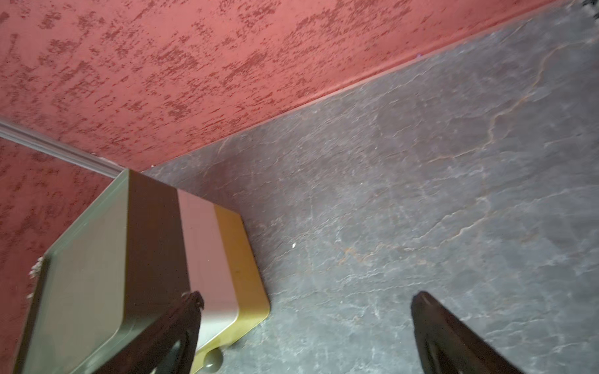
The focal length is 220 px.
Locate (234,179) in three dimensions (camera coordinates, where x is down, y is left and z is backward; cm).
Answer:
(-1.7, 15.1, -52.0)

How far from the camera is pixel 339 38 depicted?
0.387 metres

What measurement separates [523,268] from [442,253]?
0.074 m

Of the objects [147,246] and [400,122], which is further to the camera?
[400,122]

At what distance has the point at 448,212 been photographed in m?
0.289

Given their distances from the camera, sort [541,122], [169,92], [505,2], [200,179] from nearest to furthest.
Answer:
[541,122]
[505,2]
[169,92]
[200,179]

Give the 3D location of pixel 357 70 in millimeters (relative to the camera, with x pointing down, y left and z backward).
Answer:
(-221, -118, -445)

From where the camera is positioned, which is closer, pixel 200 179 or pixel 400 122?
pixel 400 122

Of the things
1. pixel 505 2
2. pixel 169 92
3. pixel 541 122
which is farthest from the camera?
pixel 169 92

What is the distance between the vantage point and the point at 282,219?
41.5 cm

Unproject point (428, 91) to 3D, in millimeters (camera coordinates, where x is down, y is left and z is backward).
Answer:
(-148, -213, -359)

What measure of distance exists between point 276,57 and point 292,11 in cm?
8.5

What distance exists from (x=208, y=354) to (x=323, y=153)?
0.351 meters

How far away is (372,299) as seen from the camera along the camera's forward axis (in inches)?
11.75

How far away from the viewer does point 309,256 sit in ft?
1.193

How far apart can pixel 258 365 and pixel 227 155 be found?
1.356ft

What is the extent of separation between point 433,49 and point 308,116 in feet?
0.836

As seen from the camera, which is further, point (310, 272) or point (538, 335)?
point (310, 272)

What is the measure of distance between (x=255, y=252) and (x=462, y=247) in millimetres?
319

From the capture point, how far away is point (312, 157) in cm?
43.0

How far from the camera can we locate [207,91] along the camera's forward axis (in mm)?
494

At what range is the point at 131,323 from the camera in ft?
0.644

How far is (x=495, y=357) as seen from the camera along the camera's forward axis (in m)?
0.063
